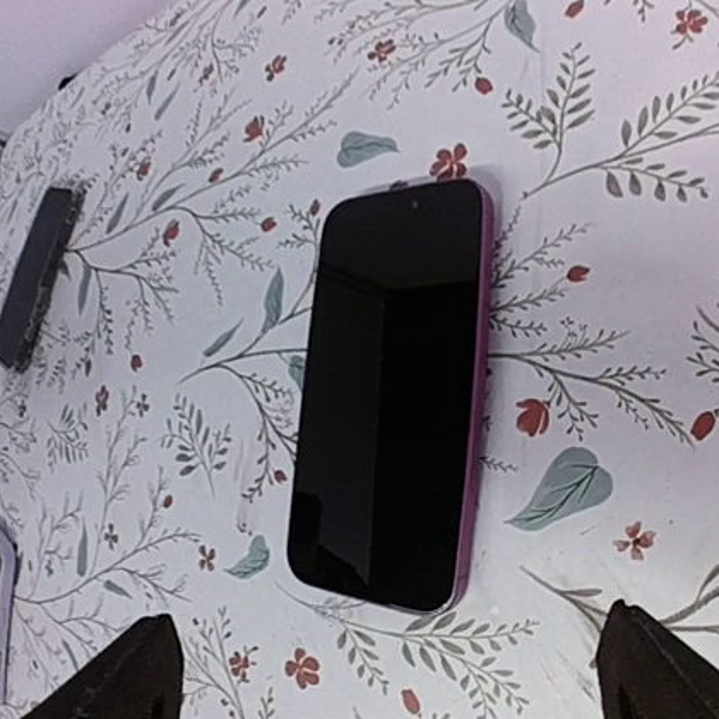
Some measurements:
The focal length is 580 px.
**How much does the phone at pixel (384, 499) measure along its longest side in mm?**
145 millimetres

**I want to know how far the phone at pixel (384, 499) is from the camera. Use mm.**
188 millimetres

